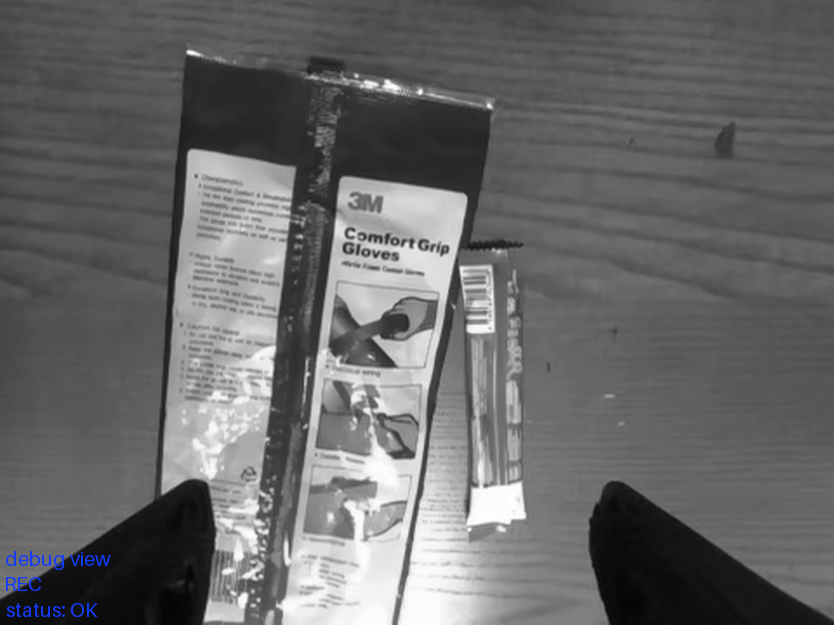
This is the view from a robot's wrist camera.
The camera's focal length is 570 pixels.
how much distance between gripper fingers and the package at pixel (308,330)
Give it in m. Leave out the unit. 0.176
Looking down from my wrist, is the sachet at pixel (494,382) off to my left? Nope.
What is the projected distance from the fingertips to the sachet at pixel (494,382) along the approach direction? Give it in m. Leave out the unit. 0.169
